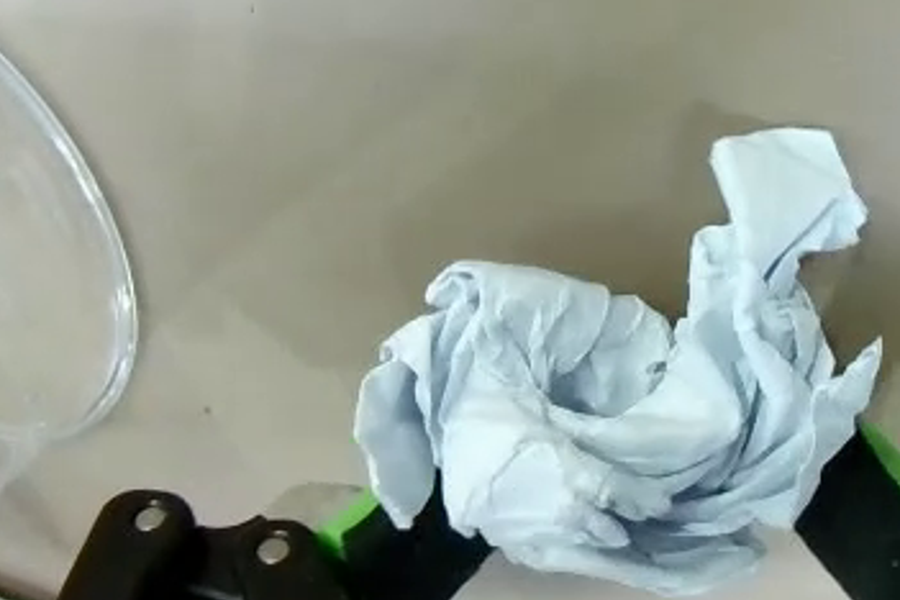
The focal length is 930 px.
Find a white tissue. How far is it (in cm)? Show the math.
Position in the image: (608, 444)
Endpoints: (393, 514), (816, 317)
Span in pixels = sqrt((816 - 393)^2 + (514 - 317)^2) = 467 px
Real span ≈ 5.9 cm
Distance from the camera = focal length * real span / span in pixels = 930 * 5.9 / 467 = 11.7 cm
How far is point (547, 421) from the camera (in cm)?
10.9
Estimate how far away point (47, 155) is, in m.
0.110
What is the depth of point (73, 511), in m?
0.135
